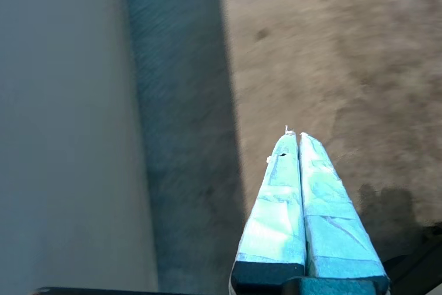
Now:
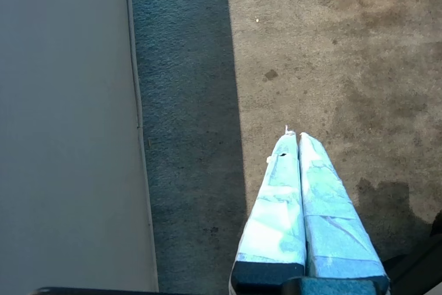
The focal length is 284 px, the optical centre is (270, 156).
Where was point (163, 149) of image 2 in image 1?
[156, 112]
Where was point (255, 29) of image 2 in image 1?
out of view
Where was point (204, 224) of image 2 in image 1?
[199, 188]
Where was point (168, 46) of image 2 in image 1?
[157, 8]
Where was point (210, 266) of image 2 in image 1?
[206, 230]
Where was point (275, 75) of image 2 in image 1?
[266, 34]
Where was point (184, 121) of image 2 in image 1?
[176, 84]
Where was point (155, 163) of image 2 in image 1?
[148, 127]
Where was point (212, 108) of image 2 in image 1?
[204, 70]
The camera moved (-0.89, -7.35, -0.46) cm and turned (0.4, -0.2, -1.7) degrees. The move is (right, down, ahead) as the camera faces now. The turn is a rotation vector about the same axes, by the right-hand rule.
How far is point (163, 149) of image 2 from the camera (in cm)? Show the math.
Match in image 1: (156, 112)
Lens distortion: small
Without the rotation = (156, 112) rotated by (-0.4, 0.2, 1.7) degrees = (159, 111)
Parallax in y = 111 - 149 = -38 px
Pixels from centre = 111 - 156 = -45 px
Depth = (focal length * move down - pixels from centre * move ahead) / parallax = (284 * (-7.35) - (-45) * (-0.46)) / (-38) = (-2087.4 - 20.7) / (-38) = -2108.1 / (-38) = 55.5 cm
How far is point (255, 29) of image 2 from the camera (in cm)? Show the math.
Match in image 1: out of view, so can't triangulate
Estimated depth ≈ 55.2 cm
